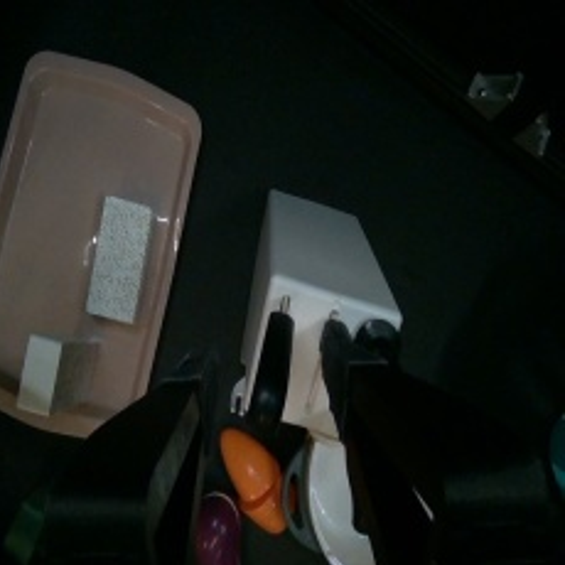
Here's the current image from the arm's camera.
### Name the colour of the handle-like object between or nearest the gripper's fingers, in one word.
Black

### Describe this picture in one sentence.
A dim view past a dark gripper shows a pink tray with two pale blocks, a white box-like object with dark handles, and some orange, purple and white items on a black surface.

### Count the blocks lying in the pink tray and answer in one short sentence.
There are two blocks in the tray.

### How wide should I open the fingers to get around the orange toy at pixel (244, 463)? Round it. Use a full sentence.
The orange toy at pixel (244, 463) measures 4 centimeters across.

